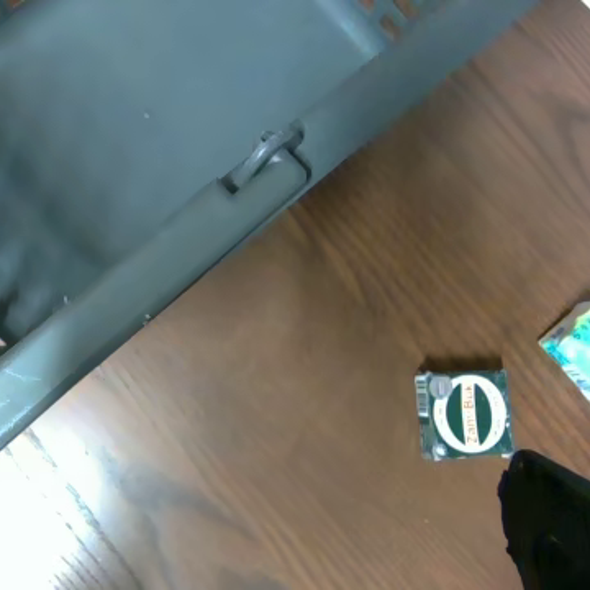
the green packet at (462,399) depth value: 39cm
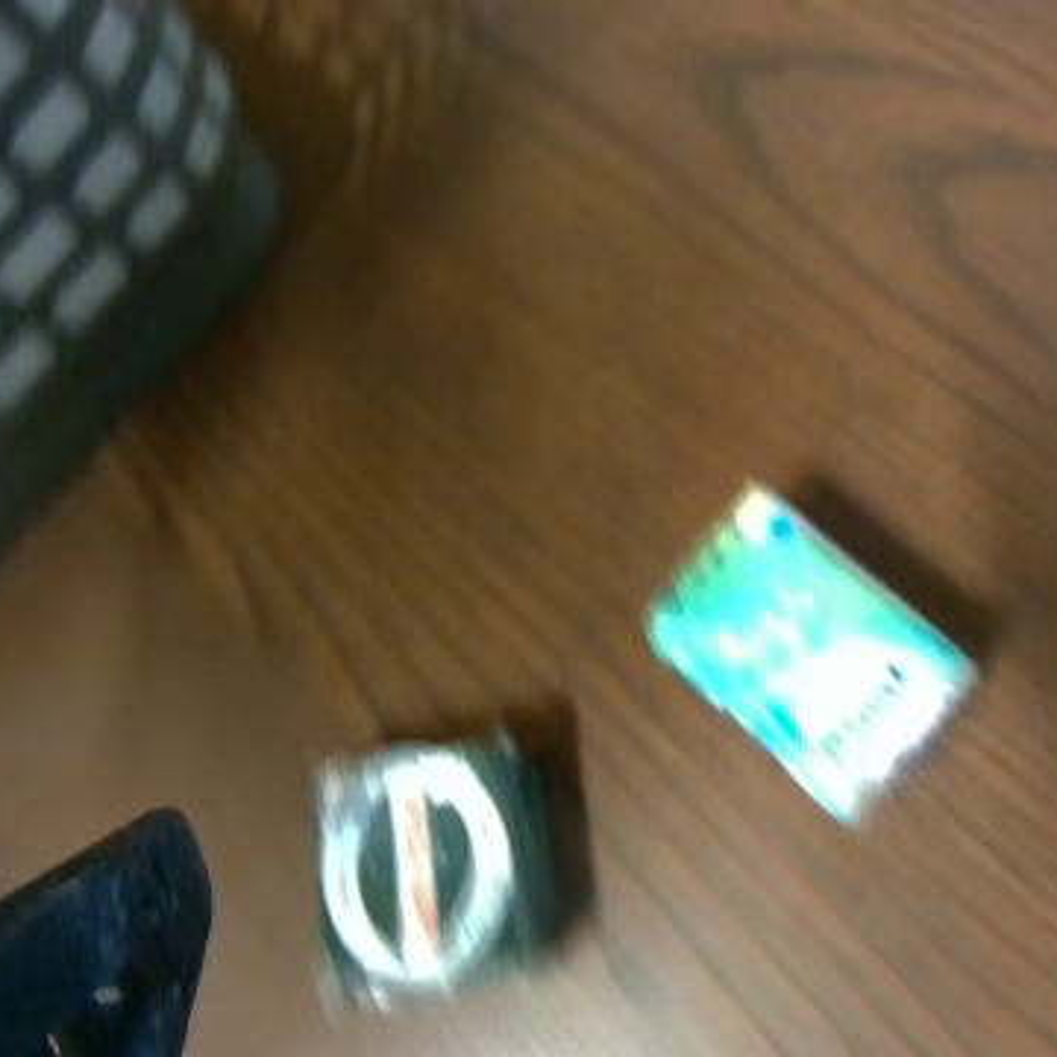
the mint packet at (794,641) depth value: 24cm
